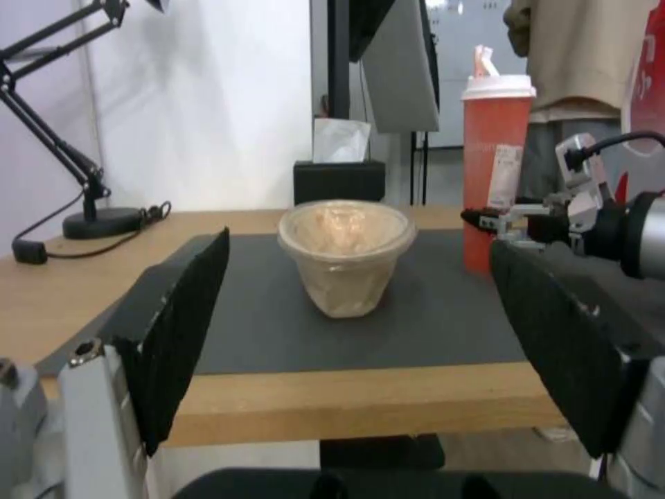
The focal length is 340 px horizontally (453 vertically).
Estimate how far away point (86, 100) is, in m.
0.808
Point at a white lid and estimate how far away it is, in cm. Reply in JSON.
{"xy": [504, 85], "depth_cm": 38.7}
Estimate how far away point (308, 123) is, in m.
0.851
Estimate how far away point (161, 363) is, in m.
0.086
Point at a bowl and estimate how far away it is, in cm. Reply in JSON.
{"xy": [343, 278], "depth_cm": 31.0}
